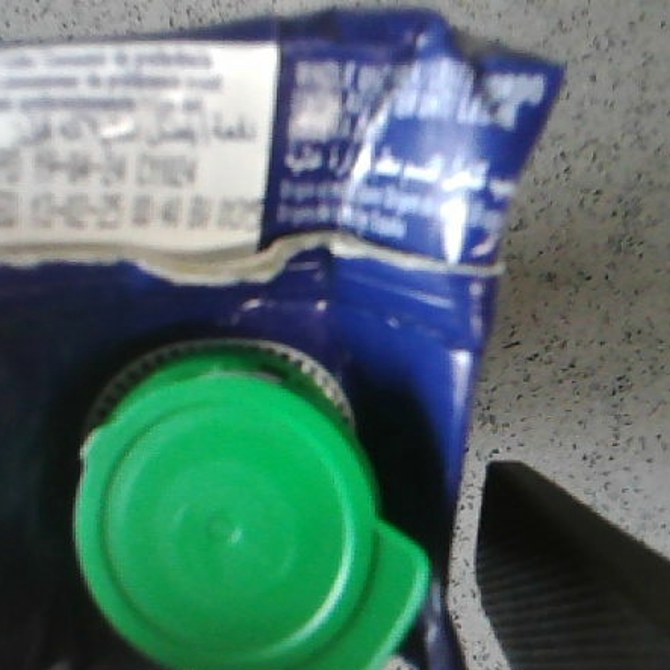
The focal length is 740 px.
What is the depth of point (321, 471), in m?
0.07
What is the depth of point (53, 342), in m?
0.08
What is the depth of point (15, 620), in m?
0.09
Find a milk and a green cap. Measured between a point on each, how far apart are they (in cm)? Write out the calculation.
Milk: pixel (214, 348), depth ≈ 8.3 cm
Green cap: pixel (244, 552), depth ≈ 7.6 cm
Difference in the image plane ≈ 2.1 cm
Depth difference = 8.3 - 7.6 = 0.7 cm
Straight-line distance = √(difference in the image plane² + depth difference²) = √(2.1² + 0.7²) = 2.2 cm
